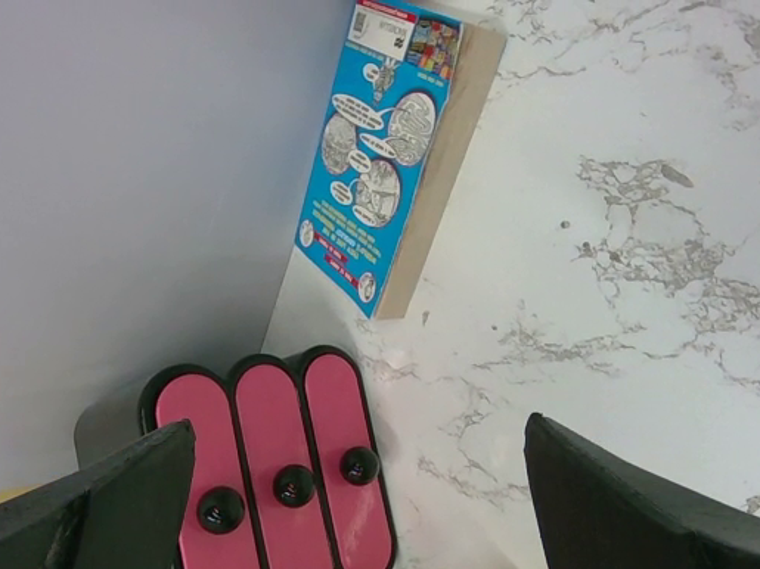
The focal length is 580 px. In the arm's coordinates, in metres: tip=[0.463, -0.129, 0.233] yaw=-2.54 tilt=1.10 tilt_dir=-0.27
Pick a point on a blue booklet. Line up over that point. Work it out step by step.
Blue booklet: at (381, 154)
Where the gripper would land: (704, 358)
Offset right in the image: about -0.200 m
Offset up in the image: about 0.125 m
Image right, in the arm's axes = (cos(yaw), sin(yaw)) = (cos(-2.54), sin(-2.54)) = (-0.824, -0.566)
Image up, in the arm's axes = (-sin(yaw), cos(yaw)) = (0.566, -0.824)
Move = offset right * image right + offset up * image up = -0.200 * (-0.824, -0.566) + 0.125 * (0.566, -0.824) = (0.236, 0.010) m
Goal = tip + move = (0.463, -0.129) + (0.236, 0.010) = (0.699, -0.119) m
Distance to move = sqrt(0.236^2 + 0.010^2) = 0.236 m
Lined up to begin with (within 0.02 m)? 0.236 >= 0.02, so no
